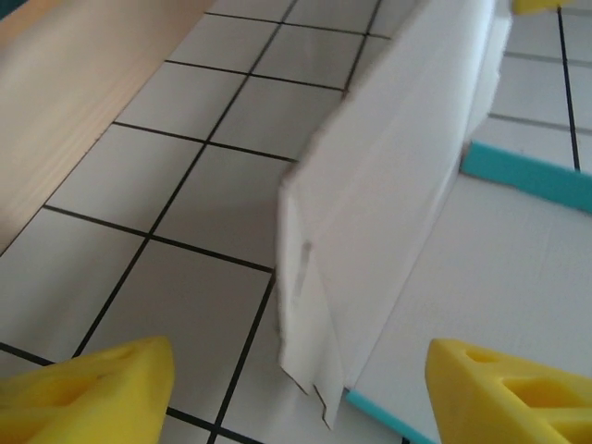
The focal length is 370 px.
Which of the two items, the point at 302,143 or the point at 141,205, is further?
the point at 302,143

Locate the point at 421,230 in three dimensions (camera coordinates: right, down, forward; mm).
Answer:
(86, 5, 247)

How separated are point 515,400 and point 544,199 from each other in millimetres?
263

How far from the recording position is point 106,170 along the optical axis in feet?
1.009

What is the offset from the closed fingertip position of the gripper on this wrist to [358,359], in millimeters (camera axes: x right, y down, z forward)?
(35, 44, 116)

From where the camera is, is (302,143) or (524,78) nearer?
(302,143)

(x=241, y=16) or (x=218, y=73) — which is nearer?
(x=218, y=73)

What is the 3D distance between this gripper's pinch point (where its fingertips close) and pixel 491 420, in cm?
4.5

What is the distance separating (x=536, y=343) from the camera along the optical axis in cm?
21.7

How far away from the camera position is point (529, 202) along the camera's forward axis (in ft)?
0.891

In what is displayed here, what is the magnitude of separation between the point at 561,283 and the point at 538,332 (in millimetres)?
41

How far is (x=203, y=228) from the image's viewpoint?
0.893 ft

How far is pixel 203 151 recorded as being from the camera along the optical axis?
31.7 cm

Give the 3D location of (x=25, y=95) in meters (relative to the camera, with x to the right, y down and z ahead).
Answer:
(-0.190, -0.091, 0.256)

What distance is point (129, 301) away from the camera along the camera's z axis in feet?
0.798

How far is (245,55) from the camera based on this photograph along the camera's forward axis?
38.9 cm

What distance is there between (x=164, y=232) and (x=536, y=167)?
27.5cm

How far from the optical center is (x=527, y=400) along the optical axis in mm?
70

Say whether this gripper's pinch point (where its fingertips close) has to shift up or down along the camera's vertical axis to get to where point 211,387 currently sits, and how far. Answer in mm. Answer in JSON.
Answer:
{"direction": "down", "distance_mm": 61}

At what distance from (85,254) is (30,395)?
22.5cm

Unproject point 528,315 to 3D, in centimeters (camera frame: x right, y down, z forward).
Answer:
(14.6, 5.7, 22.6)

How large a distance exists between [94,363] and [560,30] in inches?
20.14

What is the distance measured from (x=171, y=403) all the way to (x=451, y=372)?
0.180 m

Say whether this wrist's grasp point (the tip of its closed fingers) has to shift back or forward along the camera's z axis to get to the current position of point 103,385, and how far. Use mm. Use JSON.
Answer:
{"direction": "back", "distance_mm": 26}

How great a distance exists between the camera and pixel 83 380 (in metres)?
0.070

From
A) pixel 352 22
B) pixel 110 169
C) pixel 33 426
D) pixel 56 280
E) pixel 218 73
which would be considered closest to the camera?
pixel 33 426

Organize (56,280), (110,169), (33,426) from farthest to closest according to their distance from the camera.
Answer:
(110,169)
(56,280)
(33,426)
